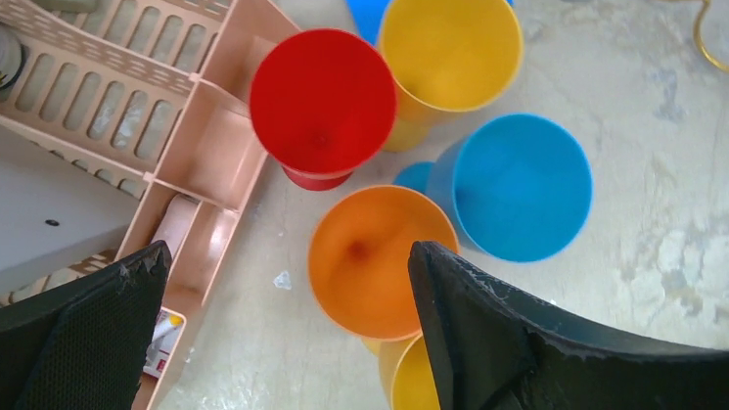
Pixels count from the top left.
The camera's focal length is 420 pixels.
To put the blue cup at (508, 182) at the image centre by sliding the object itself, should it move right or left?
Left

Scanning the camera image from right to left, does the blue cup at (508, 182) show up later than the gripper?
No

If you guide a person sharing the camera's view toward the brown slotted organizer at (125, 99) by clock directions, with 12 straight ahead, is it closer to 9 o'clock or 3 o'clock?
9 o'clock

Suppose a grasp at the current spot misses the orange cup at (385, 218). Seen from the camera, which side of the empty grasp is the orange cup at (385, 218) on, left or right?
Right

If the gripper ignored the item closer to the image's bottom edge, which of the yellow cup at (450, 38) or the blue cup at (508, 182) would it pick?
The yellow cup

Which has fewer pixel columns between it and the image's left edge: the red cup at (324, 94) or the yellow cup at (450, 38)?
The red cup

